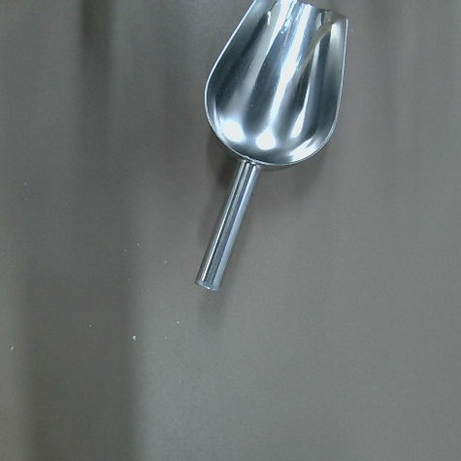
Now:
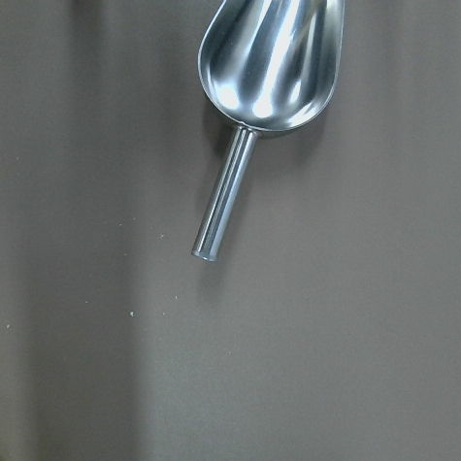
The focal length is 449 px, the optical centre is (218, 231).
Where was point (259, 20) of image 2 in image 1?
[264, 55]
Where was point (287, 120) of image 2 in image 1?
[289, 153]
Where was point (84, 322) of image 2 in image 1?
[87, 345]
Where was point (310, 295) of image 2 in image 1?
[309, 321]
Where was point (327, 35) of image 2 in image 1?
[329, 70]
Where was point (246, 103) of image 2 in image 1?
[249, 136]
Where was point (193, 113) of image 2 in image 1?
[198, 142]
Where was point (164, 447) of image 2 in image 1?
out of view
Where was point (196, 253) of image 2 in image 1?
[200, 283]
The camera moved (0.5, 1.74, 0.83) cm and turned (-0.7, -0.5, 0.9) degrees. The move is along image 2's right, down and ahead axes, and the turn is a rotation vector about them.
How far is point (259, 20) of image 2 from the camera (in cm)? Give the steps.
Same point in image 1: (264, 55)
Lens distortion: small
Corrected for the turn = (264, 55) rotated by (0.7, 0.5, -0.9) degrees = (265, 48)
Disparity in y = 48 - 20 = 28 px
Pixels from centre = 48 - 231 = -183 px
Depth = (focal length × move down - pixels from centre × move ahead) / disparity = (449 × 1.74 - (-183) × 0.83) / 28 = (781.26 - (-151.89)) / 28 = 933.15 / 28 = 33.3 cm
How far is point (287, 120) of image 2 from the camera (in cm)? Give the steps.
Same point in image 1: (289, 153)
Lens distortion: small
Corrected for the turn = (289, 153) rotated by (0.7, 0.5, -0.9) degrees = (292, 146)
Disparity in y = 146 - 120 = 26 px
Pixels from centre = 146 - 231 = -85 px
Depth = (focal length × move down - pixels from centre × move ahead) / disparity = (449 × 1.74 - (-85) × 0.83) / 26 = (781.26 - (-70.55)) / 26 = 851.81 / 26 = 32.8 cm
